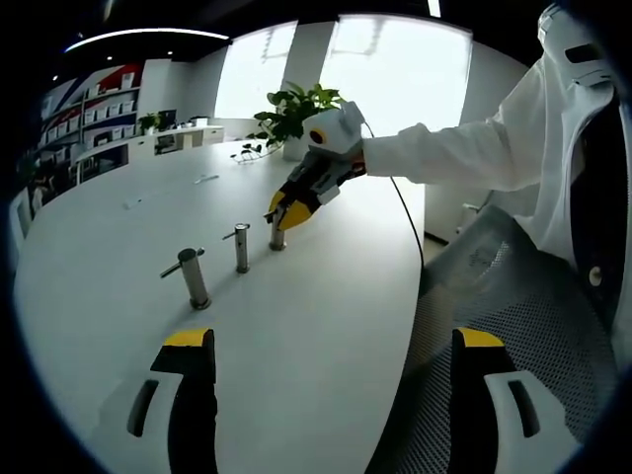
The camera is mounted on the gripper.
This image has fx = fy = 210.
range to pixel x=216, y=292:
20.7 cm
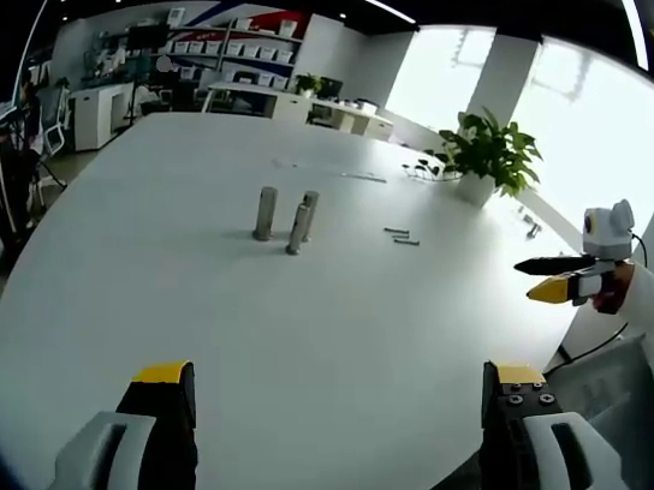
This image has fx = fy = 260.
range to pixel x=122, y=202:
28.4 cm
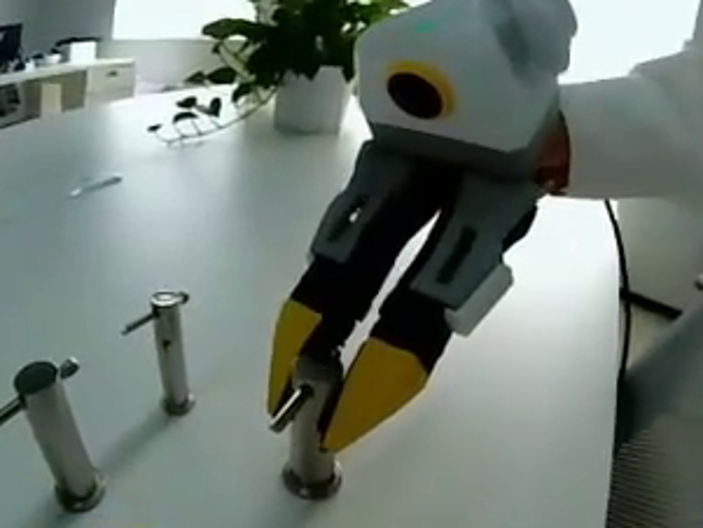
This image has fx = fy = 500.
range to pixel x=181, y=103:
73.7 cm
